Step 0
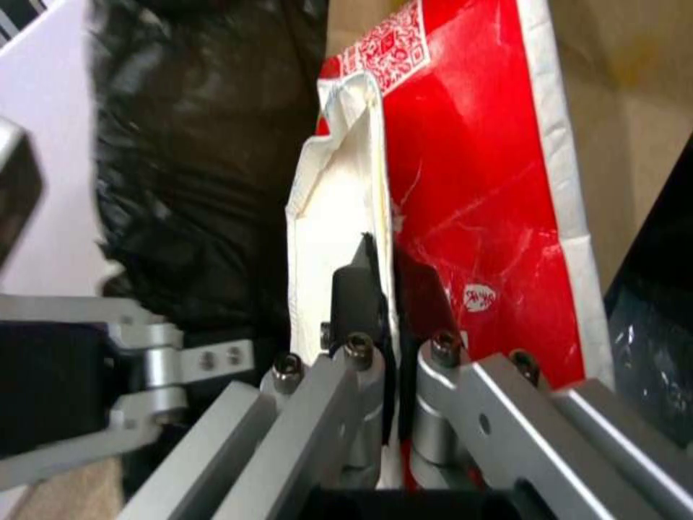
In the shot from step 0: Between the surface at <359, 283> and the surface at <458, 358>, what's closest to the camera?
surface at <458, 358>

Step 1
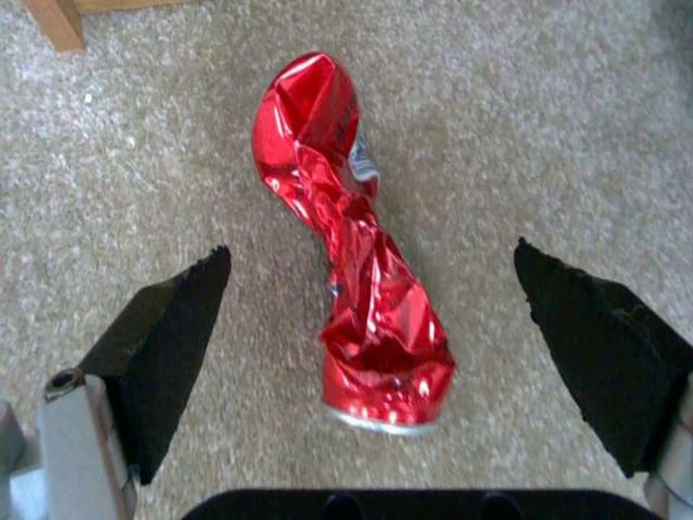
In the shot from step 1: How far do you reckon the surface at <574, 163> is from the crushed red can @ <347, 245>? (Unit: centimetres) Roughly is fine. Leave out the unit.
18

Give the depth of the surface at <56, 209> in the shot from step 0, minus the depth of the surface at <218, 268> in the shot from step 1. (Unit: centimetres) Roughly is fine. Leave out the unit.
48

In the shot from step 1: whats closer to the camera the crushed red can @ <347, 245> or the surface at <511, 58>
crushed red can @ <347, 245>

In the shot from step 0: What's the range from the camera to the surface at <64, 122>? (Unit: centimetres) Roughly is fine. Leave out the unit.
58

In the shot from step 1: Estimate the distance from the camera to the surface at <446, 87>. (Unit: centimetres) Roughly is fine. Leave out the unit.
23

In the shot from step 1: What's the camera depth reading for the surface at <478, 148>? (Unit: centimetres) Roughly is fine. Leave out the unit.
22

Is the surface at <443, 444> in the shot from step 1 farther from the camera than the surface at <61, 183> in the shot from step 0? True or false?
False

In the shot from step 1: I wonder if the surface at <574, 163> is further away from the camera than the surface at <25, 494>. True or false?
True

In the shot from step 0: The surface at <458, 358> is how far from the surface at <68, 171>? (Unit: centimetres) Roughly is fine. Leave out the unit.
73

